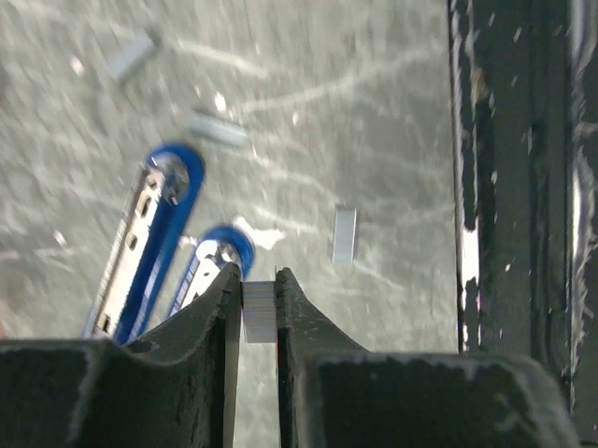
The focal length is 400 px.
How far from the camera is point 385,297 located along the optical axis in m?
0.252

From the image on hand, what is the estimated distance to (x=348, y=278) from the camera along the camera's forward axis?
0.828ft

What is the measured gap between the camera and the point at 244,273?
25.2 cm

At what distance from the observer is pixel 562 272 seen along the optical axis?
238mm

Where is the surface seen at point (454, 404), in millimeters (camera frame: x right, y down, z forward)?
(12, 14, 32)

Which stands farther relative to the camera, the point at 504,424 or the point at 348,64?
the point at 348,64

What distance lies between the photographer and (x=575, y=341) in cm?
24.2

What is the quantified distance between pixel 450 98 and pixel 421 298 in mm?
119

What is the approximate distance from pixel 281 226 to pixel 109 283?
0.110m

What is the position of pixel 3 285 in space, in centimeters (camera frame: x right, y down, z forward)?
(-20.8, 4.3, 27.1)

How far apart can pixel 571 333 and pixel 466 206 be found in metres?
0.097

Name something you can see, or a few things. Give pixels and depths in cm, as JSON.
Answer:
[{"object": "black rail", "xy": [519, 187], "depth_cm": 23.5}, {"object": "blue stapler", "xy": [155, 238], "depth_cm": 24.0}, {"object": "table", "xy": [397, 187], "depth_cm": 24.2}, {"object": "short silvery staple strip", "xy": [260, 313], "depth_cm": 14.3}]

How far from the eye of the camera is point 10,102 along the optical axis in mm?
251

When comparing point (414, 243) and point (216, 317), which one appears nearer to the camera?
point (216, 317)

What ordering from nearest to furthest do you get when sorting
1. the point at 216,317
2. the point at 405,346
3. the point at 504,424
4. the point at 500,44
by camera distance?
the point at 504,424
the point at 216,317
the point at 500,44
the point at 405,346

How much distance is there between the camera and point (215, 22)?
0.235 m

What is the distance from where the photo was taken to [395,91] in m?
0.234

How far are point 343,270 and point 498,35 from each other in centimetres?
15.7
